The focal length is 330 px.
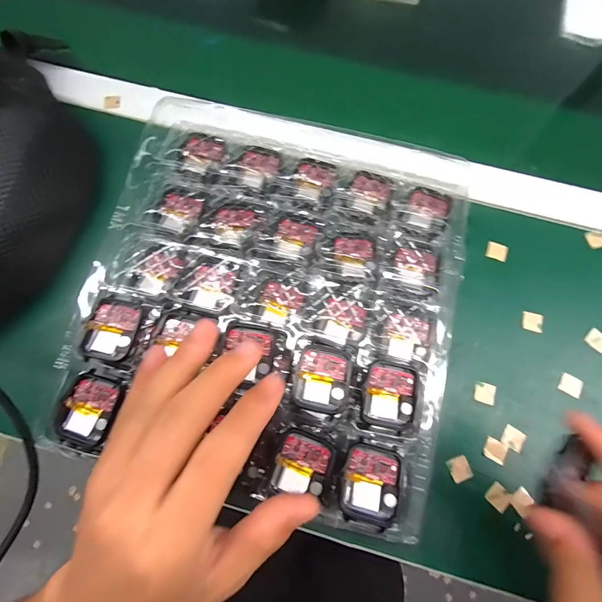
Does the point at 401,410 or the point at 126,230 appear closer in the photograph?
the point at 401,410

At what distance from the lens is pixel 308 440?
0.706ft

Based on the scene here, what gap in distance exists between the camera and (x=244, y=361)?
15.9cm

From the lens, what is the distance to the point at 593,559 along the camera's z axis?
0.520ft

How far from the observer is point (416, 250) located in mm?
250

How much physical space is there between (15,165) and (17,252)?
2.52 inches

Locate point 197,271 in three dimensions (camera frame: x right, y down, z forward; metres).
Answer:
(-0.079, -0.023, 0.247)

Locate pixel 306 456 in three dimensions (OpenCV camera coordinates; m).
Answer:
(0.004, 0.101, 0.211)

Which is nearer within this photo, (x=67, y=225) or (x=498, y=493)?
(x=498, y=493)

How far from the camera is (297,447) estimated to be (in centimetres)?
21.3

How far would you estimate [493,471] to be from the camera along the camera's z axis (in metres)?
0.244

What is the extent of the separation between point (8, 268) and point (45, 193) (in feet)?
0.209

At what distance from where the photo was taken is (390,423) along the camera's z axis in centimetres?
22.1

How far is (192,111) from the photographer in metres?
0.266

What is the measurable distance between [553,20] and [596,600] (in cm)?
87.5

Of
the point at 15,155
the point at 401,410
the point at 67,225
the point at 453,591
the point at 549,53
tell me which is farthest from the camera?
the point at 453,591

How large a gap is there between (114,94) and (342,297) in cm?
30.7

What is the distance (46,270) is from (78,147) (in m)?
0.113

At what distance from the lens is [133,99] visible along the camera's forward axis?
0.336m

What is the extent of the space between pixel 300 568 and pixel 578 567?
0.892 feet

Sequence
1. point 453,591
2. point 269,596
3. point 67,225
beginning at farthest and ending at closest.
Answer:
point 453,591 > point 269,596 > point 67,225

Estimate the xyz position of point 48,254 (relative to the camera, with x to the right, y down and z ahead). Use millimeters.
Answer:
(-205, -38, 264)

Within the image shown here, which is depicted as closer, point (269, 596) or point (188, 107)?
point (188, 107)
